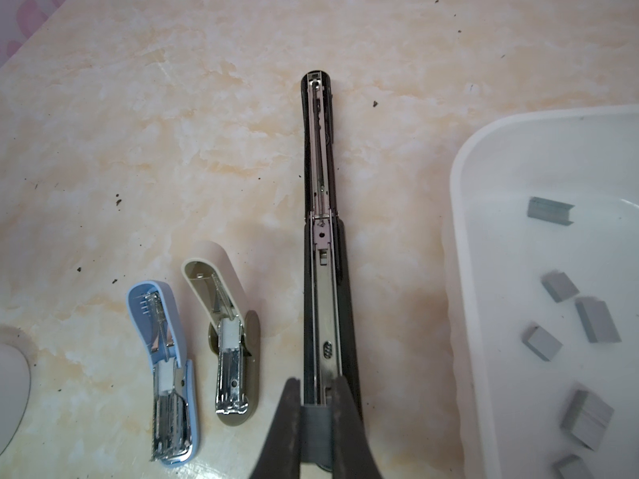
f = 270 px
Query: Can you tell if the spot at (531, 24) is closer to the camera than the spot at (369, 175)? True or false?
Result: False
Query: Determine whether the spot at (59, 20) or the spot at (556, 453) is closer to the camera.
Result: spot at (556, 453)
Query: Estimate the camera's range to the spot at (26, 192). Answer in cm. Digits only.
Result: 28.3
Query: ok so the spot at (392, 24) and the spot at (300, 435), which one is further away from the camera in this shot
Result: spot at (392, 24)
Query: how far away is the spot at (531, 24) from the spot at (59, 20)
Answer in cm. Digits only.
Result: 65.3
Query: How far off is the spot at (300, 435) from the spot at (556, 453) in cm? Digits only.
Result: 16.2
